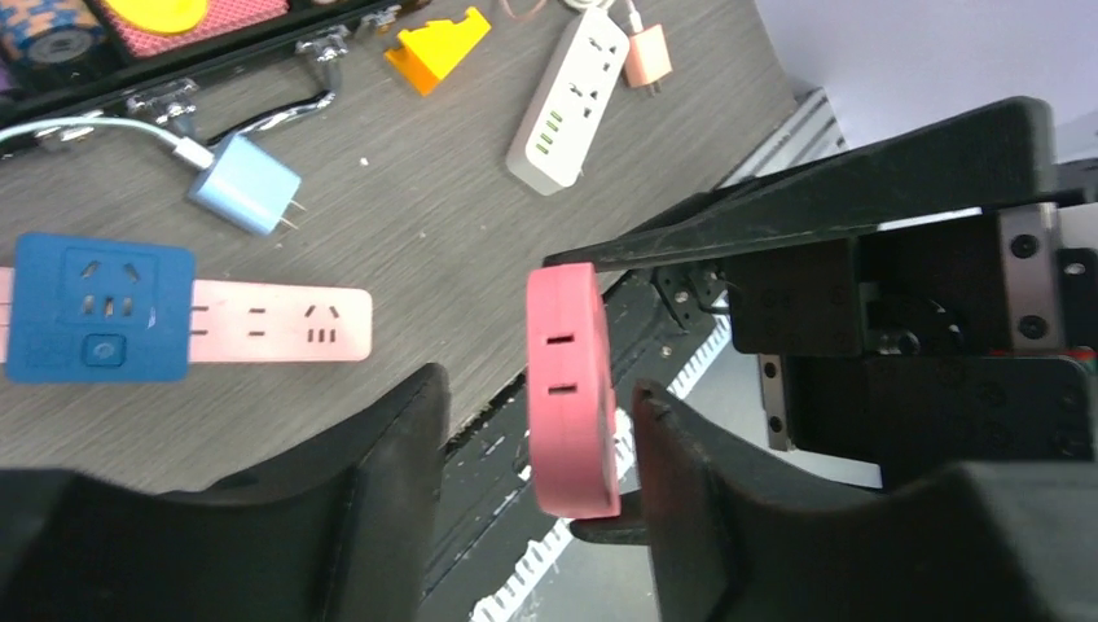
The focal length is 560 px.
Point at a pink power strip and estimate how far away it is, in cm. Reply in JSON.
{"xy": [260, 323], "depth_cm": 31.3}
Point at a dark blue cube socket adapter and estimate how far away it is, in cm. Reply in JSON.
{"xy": [101, 292], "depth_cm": 22.7}
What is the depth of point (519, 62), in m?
0.46
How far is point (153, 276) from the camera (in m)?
0.24
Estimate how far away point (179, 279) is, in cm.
24.3
